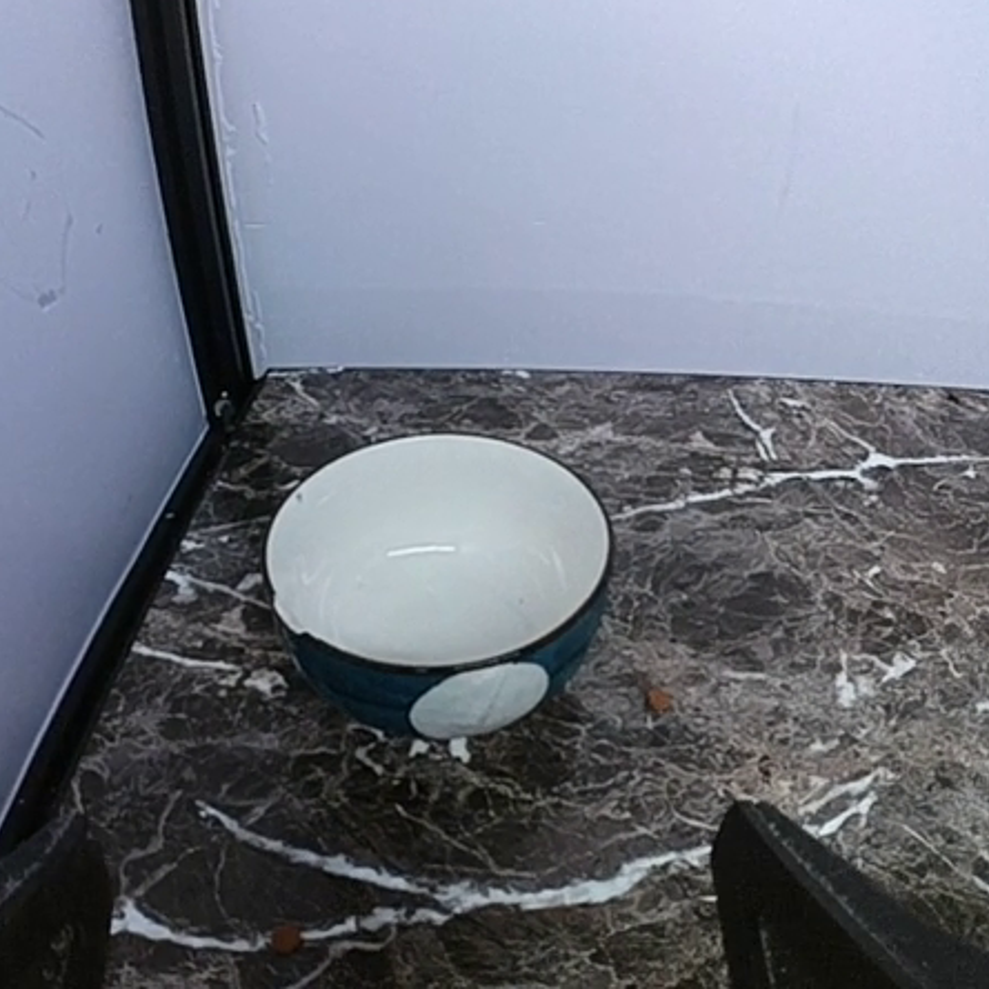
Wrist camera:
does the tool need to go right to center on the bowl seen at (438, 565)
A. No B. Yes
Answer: B.
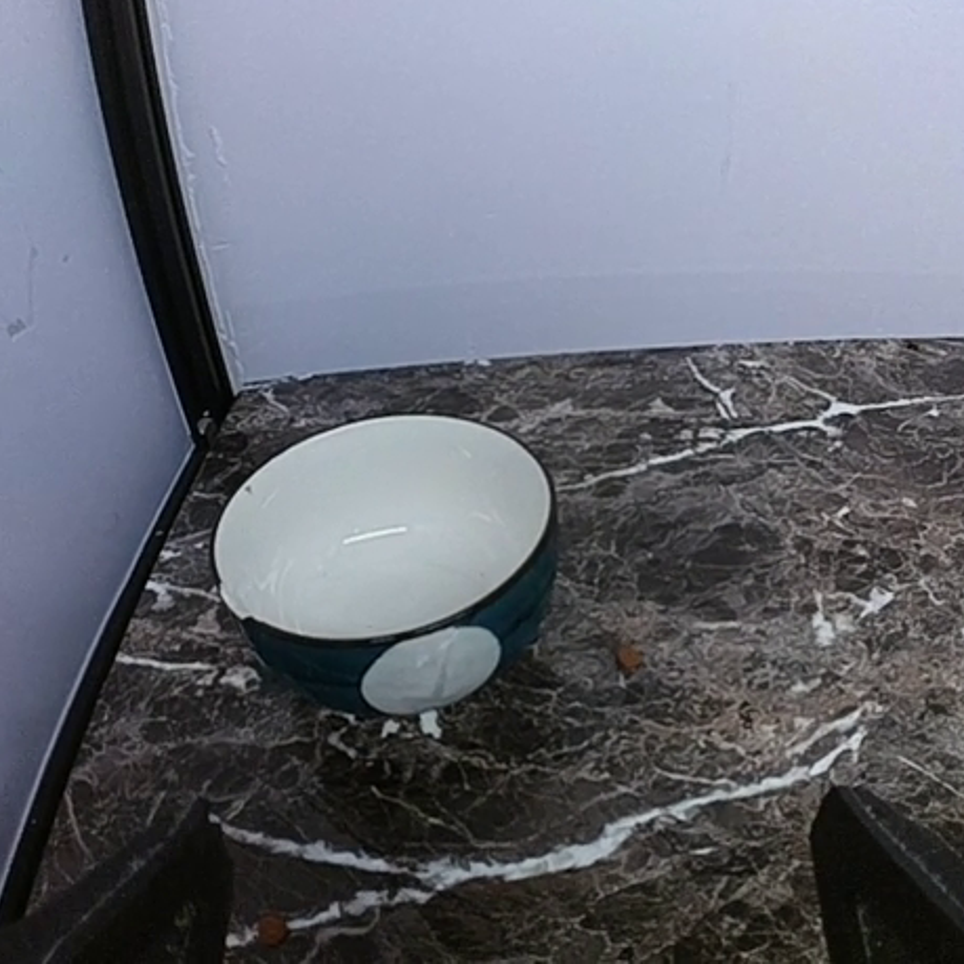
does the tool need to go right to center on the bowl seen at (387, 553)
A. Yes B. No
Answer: B.
